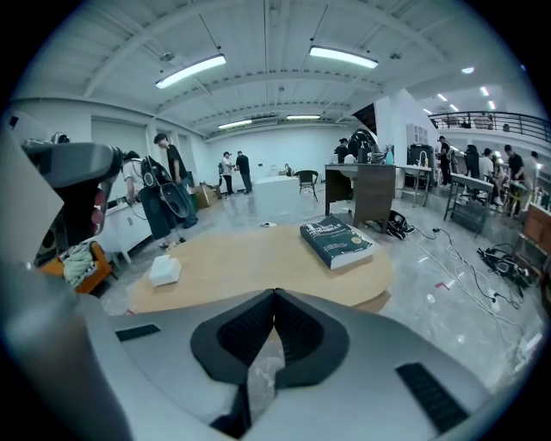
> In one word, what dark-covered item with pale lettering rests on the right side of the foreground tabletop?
Book
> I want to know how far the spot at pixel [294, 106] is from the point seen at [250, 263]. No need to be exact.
16 ft.
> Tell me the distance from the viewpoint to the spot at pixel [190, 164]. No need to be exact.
12 ft.
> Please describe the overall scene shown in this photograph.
The photograph shows a spacious indoor workspace with white walls, a high ceiling and bright linear lights, viewed through a wide-angle lens above a gripper. A light wooden tabletop stands in the foreground, while desks, equipment and cables occupy the floor beyond it. Several people are standing in different parts of the room.
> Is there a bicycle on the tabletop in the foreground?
No, there is no bicycle on the tabletop.
